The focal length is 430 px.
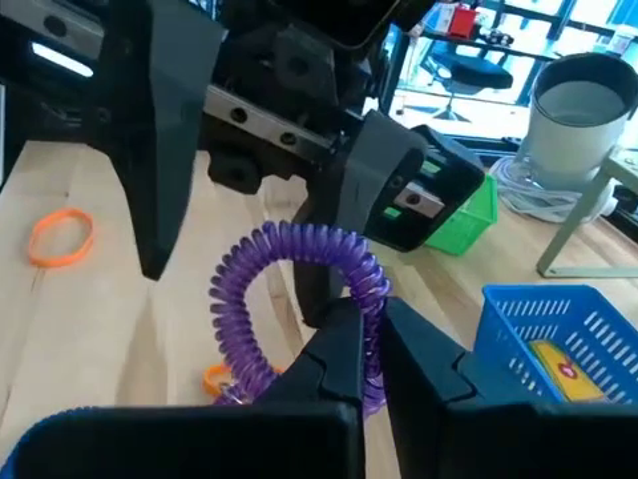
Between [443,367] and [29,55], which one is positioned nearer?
[443,367]

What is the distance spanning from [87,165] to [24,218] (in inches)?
3.97

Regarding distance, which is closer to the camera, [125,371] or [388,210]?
[388,210]

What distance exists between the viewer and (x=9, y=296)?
0.983 ft

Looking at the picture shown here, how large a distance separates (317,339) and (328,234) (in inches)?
1.40

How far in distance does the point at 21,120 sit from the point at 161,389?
0.351m

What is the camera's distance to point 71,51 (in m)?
0.138

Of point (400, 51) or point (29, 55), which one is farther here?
point (400, 51)

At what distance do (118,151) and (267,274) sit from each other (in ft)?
0.783

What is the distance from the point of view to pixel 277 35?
152 millimetres

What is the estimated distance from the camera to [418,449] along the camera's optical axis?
7.0 centimetres

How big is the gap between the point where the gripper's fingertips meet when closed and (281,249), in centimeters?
2.9

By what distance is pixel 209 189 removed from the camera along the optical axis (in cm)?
45.6

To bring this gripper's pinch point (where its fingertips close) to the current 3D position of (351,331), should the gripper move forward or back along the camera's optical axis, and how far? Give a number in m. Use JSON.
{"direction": "back", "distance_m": 0.026}

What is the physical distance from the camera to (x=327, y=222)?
5.35 inches

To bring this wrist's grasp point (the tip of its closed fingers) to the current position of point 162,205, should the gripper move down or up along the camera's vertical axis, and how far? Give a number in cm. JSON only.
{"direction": "up", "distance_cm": 2.6}

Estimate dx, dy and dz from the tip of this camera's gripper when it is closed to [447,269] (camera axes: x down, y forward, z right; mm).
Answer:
(11, 316, 113)

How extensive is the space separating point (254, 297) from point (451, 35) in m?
2.275

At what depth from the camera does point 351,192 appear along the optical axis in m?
0.141

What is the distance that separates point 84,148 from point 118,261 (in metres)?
0.195

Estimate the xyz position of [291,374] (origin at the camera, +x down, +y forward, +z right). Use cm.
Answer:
(2.1, 6.7, -0.4)

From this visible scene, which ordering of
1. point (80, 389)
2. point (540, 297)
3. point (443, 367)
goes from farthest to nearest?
point (540, 297)
point (80, 389)
point (443, 367)

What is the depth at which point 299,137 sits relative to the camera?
0.538 feet

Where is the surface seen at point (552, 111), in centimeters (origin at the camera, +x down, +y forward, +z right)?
(-16.1, 52.5, 29.3)

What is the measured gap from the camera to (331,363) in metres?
0.070

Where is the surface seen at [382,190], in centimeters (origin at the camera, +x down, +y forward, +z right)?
(-1.8, 16.3, 2.4)

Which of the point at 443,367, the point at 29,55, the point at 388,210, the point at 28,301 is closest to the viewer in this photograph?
the point at 443,367
